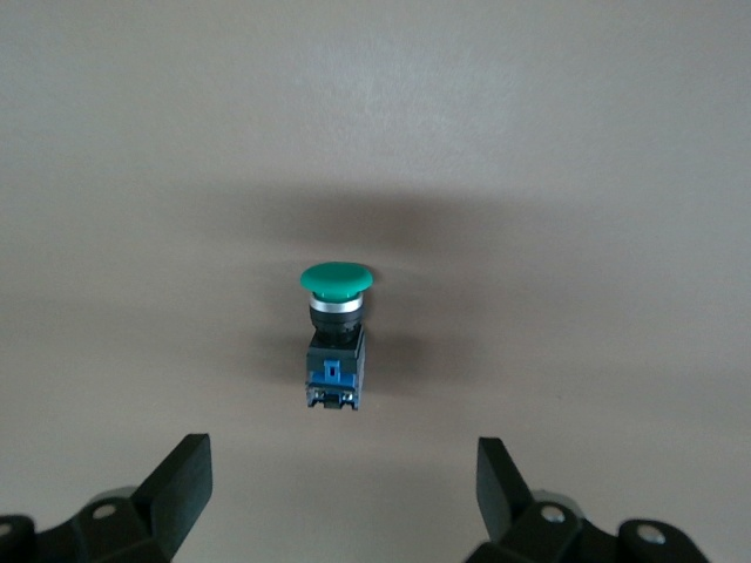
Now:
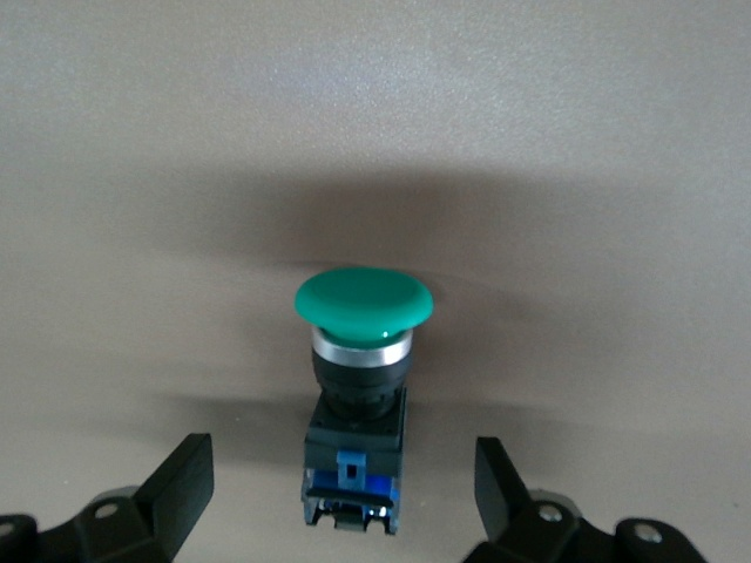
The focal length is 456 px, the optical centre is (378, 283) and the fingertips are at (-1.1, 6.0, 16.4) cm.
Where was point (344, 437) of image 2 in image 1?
[327, 351]
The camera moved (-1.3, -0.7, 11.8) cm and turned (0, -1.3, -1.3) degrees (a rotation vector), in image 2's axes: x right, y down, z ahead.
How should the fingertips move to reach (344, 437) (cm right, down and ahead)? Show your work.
Same point in image 1: (327, 351)
Lens distortion: small
With the camera's turn undone = (327, 351) rotated by (0, 1.3, 1.3) degrees = (336, 350)
Parallax in y = 350 - 437 = -87 px
Pixels from centre = 350 - 283 = 67 px
Depth = (focal length · move down - pixels from centre · move ahead) / parallax = (456 · (-0.7) - 67 · 11.8) / (-87) = (-319.2 - 790.6) / (-87) = -1109.8 / (-87) = 12.8 cm
Right of the camera = (x - centre x) · depth / focal length = (344 - 378) · 12.8 / 456 = -1.0 cm
Down from the camera = (y - centre y) · depth / focal length = (437 - 283) · 12.8 / 456 = 4.3 cm
Offset = (right, down, depth) - fingertips = (-1.0, 4.3, 12.8) - (-1.1, 6.0, 16.4) = (0.1, -1.7, -3.6) cm
Between the fingers? no
